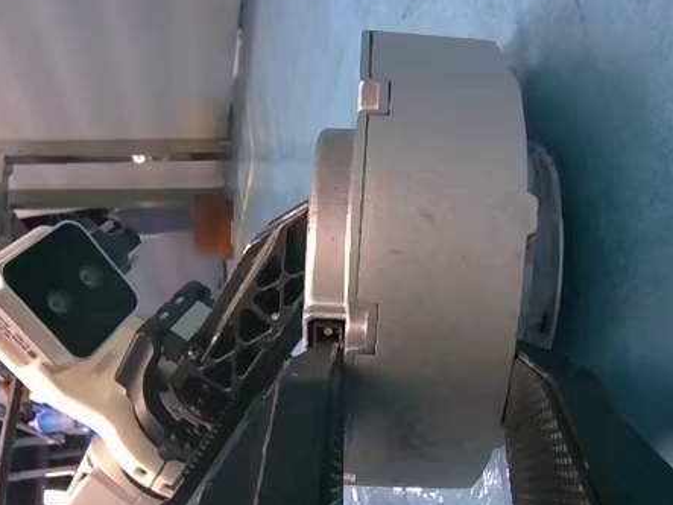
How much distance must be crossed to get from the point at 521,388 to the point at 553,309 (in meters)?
0.023

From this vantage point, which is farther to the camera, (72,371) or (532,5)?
(72,371)

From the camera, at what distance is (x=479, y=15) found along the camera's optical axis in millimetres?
164

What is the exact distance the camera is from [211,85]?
0.909m

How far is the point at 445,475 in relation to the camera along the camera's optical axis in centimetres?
9.9

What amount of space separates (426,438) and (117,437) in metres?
0.147

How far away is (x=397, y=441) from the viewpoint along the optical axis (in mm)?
95

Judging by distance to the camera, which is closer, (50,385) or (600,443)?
(600,443)

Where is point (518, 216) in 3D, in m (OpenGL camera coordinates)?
(0.027, 0.005, -0.087)

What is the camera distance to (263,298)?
16.3 cm

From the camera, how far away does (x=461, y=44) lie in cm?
10.9

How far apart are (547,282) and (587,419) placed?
3.5cm

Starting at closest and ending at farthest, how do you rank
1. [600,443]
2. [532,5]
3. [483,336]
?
[600,443] < [483,336] < [532,5]

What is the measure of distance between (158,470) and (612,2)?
19.5cm

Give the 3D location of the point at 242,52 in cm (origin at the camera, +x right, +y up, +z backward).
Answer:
(-12.8, 27.1, -83.4)

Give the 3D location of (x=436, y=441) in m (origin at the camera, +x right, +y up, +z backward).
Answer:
(0.016, -0.031, -0.095)

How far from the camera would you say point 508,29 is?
149 millimetres

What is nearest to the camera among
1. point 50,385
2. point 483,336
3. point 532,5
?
point 483,336

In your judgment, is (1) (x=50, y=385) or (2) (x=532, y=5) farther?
(1) (x=50, y=385)

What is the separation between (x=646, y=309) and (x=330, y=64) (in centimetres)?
26.4

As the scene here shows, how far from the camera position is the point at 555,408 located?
0.072 metres

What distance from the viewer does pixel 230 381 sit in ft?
0.556

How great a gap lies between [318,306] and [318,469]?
0.109 ft
